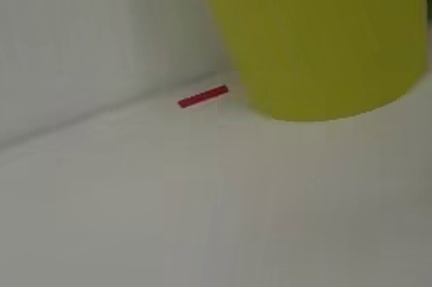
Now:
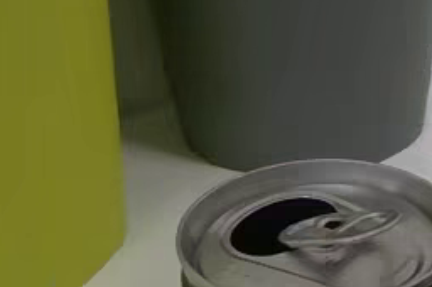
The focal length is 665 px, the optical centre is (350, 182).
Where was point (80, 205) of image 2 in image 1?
[410, 46]
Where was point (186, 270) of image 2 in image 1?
out of view
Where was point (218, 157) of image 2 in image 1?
out of view
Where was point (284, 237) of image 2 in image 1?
out of view
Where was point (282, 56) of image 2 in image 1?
out of view
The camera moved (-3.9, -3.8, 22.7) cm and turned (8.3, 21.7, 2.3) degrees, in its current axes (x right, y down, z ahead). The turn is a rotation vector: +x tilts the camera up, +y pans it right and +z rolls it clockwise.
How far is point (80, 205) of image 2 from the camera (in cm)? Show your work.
In image 1: (410, 46)
Lens distortion: small
Corrected for the turn = (410, 46) rotated by (-8.3, -21.7, -2.3) degrees = (150, 145)
Parallax in x = 150 - 80 = 70 px
Pixels from centre = 150 - 350 = -200 px
Depth = (focal length * move right - pixels from centre * move ahead) / parallax = (665 * (-3.9) - (-200) * 22.7) / 70 = (-2593.5 - (-4540)) / 70 = 1946.5 / 70 = 27.8 cm
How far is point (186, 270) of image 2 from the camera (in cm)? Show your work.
In image 1: out of view, so can't triangulate
Depth: about 11.2 cm
